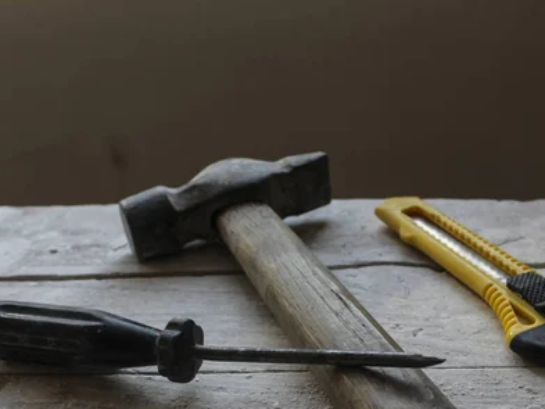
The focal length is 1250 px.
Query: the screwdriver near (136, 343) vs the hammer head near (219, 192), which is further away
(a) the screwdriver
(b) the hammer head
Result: b
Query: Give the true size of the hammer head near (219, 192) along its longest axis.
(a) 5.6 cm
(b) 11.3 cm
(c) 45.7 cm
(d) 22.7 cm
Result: b
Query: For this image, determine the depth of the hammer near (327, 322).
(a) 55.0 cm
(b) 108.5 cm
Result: a
